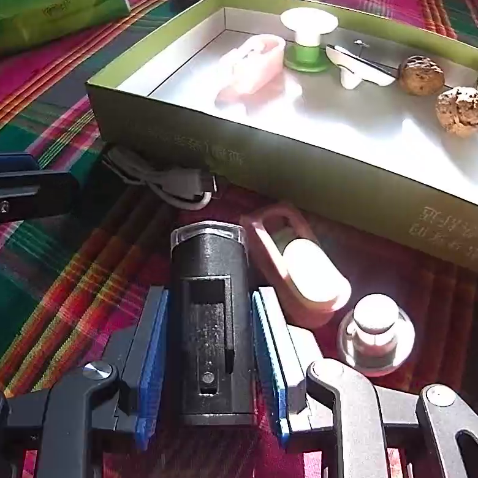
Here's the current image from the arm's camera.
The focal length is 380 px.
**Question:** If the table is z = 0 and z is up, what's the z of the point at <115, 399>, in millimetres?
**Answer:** 44 millimetres

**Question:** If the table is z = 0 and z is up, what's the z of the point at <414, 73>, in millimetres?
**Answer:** 20 millimetres

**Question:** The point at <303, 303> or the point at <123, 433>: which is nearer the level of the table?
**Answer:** The point at <303, 303>

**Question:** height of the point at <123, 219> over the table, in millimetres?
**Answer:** 0 millimetres

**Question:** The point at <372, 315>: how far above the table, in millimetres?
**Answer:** 29 millimetres

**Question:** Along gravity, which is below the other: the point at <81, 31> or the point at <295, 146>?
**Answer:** The point at <81, 31>

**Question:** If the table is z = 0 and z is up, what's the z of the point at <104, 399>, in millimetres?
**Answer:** 45 millimetres

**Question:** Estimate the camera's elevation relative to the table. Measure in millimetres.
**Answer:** 126 millimetres

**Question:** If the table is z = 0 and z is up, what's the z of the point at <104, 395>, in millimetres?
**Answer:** 45 millimetres

